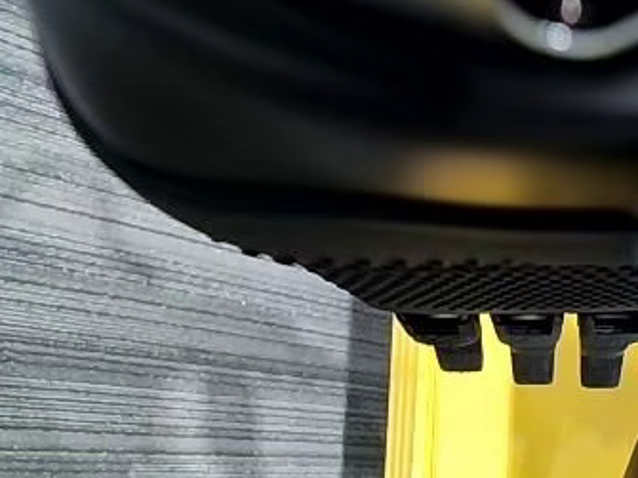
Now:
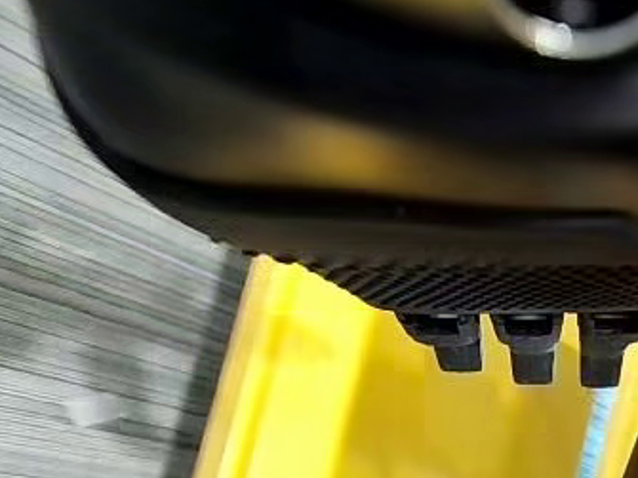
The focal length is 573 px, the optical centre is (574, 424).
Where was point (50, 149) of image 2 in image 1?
[127, 346]
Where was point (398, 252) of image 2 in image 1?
on the gripper
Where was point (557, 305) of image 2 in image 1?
on the gripper
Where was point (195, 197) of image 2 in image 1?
on the gripper
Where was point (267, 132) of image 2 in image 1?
on the gripper
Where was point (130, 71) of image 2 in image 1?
on the gripper
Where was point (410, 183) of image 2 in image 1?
on the gripper
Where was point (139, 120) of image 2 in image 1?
on the gripper
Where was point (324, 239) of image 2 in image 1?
on the gripper
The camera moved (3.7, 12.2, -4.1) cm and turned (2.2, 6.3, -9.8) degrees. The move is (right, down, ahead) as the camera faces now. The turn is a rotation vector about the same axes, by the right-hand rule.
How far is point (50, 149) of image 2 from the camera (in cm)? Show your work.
In image 1: (127, 346)
Lens distortion: too large to triangulate
Estimated depth ≈ 49.5 cm
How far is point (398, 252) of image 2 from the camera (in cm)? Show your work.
In image 1: it moves with the camera, so can't triangulate
Estimated depth ≈ 7.4 cm
